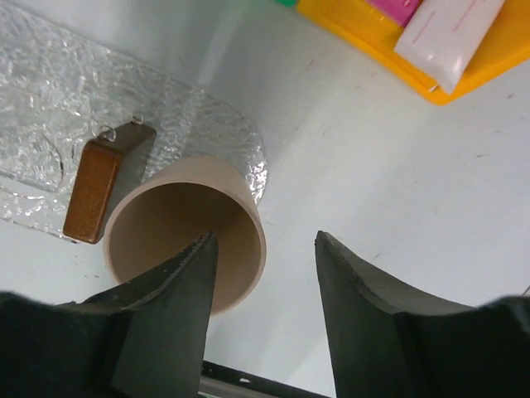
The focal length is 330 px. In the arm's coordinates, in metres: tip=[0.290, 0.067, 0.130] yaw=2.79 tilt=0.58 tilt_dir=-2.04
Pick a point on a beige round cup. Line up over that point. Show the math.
Beige round cup: at (186, 236)
Spot straight below the gripper: (257, 178)
Error right in the image: about -0.051 m
Error up in the image: about -0.032 m
Image right, in the arm's axes = (cos(yaw), sin(yaw)) = (cos(2.79), sin(2.79)) = (-0.939, 0.344)
Image up, in the arm's axes = (-sin(yaw), cos(yaw)) = (-0.344, -0.939)
Move = error right * image right + error up * image up = -0.051 * (-0.939, 0.344) + (-0.032) * (-0.344, -0.939) = (0.059, 0.013) m
Target = tip + move = (0.290, 0.067) + (0.059, 0.013) = (0.349, 0.080) m
Length of the move = sqrt(0.059^2 + 0.013^2) = 0.060 m
Lined up before moving (within 0.02 m)? 0.060 >= 0.02, so no
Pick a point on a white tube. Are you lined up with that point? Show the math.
White tube: at (451, 37)
Spot straight below the gripper: (257, 178)
Error right in the image: about 0.110 m
Error up in the image: about 0.094 m
Image right, in the arm's axes = (cos(yaw), sin(yaw)) = (cos(2.79), sin(2.79)) = (-0.939, 0.344)
Image up, in the arm's axes = (-sin(yaw), cos(yaw)) = (-0.344, -0.939)
Move = error right * image right + error up * image up = 0.110 * (-0.939, 0.344) + 0.094 * (-0.344, -0.939) = (-0.136, -0.050) m
Target = tip + move = (0.290, 0.067) + (-0.136, -0.050) = (0.154, 0.017) m
Length of the move = sqrt((-0.136)^2 + (-0.050)^2) = 0.145 m
Lined up (within 0.02 m)? 0.145 >= 0.02, so no
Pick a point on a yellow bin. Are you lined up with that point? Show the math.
Yellow bin: at (356, 29)
Spot straight below the gripper: (257, 178)
Error right in the image: about 0.059 m
Error up in the image: about 0.100 m
Image right, in the arm's axes = (cos(yaw), sin(yaw)) = (cos(2.79), sin(2.79)) = (-0.939, 0.344)
Image up, in the arm's axes = (-sin(yaw), cos(yaw)) = (-0.344, -0.939)
Move = error right * image right + error up * image up = 0.059 * (-0.939, 0.344) + 0.100 * (-0.344, -0.939) = (-0.090, -0.074) m
Target = tip + move = (0.290, 0.067) + (-0.090, -0.074) = (0.200, -0.007) m
Length of the move = sqrt((-0.090)^2 + (-0.074)^2) = 0.117 m
Lined up (within 0.02 m)? 0.117 >= 0.02, so no
